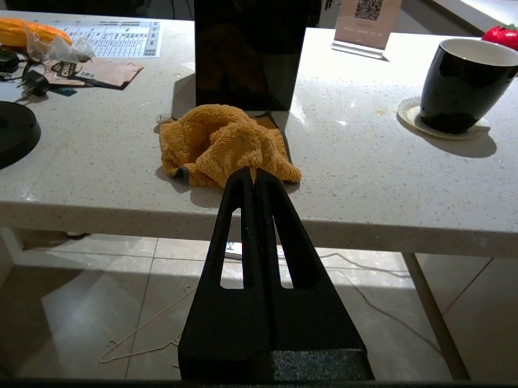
If the cup were picked up and set down at the orange cloth near 213,143, it would have traveled across the image to the left.
The vertical direction in the picture that takes the orange cloth near 213,143 to the cup is up.
